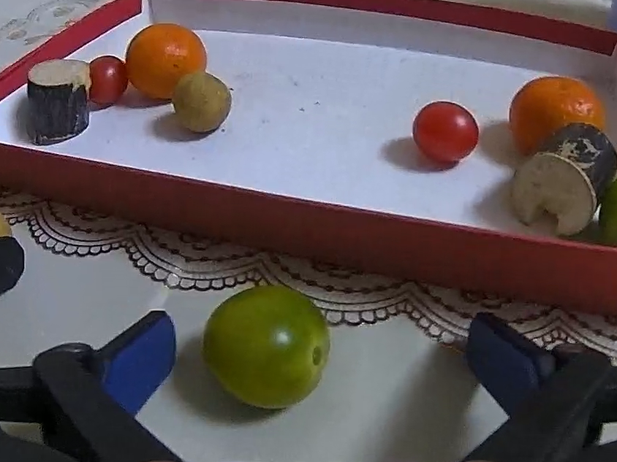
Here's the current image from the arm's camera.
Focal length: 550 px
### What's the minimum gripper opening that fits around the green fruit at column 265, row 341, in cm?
3.3 centimeters

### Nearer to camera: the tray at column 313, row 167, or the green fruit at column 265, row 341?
the green fruit

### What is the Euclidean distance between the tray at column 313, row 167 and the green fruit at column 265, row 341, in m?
0.112 meters

